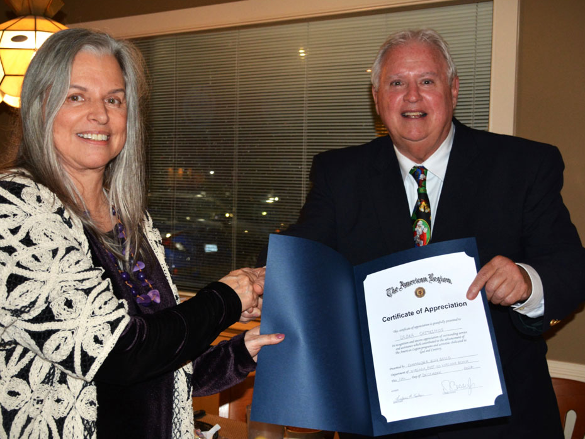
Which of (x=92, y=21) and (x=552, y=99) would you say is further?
(x=92, y=21)

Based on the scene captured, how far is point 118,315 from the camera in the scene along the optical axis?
1132mm

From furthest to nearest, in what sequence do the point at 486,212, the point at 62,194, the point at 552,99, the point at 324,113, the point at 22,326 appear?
the point at 324,113 > the point at 552,99 > the point at 486,212 > the point at 62,194 > the point at 22,326

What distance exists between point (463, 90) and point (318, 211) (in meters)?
1.72

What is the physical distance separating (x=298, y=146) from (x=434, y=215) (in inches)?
79.9

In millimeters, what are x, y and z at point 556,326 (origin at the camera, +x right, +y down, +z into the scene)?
(1374, 557, 2920)

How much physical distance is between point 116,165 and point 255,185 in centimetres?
219

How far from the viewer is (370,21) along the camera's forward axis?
3.37 metres

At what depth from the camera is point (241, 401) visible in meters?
2.43

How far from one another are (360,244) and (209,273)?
2338mm

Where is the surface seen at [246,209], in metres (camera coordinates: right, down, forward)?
(-0.32, -0.07, 3.83)

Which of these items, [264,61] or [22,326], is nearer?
[22,326]

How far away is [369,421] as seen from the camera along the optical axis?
126 centimetres

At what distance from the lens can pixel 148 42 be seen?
4109 millimetres

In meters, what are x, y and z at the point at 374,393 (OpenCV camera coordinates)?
(0.19, 0.40, 1.28)

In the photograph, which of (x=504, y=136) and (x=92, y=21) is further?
(x=92, y=21)

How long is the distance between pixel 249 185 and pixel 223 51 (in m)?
0.97

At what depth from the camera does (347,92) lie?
138 inches

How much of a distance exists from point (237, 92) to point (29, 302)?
299 cm

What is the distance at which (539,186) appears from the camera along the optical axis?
168cm

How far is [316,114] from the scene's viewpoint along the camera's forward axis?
359 cm

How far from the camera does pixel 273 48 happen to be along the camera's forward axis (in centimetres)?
370

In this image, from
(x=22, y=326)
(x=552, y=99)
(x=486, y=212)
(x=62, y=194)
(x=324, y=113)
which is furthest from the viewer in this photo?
(x=324, y=113)
